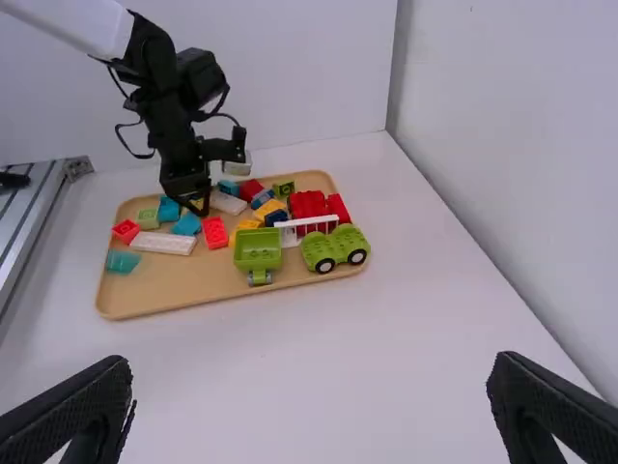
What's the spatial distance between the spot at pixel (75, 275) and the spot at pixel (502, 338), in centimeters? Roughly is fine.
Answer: Around 59cm.
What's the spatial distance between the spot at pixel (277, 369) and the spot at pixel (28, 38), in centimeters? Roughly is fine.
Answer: Around 64cm.
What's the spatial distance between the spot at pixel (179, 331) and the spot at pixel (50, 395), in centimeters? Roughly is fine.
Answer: Around 43cm.
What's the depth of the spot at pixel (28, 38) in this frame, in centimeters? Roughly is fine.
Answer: Around 60cm.
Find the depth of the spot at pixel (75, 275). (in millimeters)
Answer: Around 554mm.
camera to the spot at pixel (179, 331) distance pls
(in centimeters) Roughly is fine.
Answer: Around 48cm.
